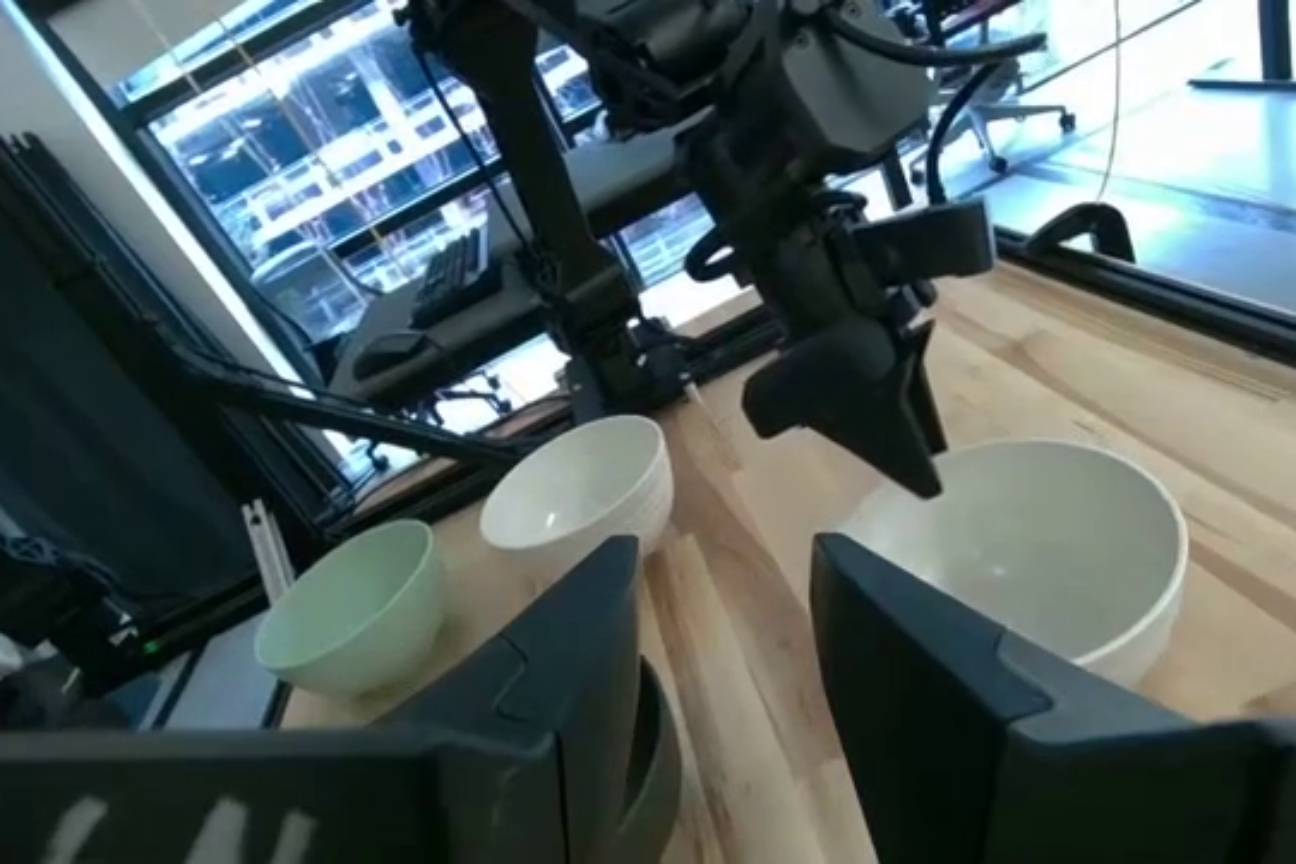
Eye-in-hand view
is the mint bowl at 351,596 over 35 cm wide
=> No.
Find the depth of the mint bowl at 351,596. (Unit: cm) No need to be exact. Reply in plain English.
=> From where the picture was taken, the mint bowl at 351,596 is about 64 cm away.
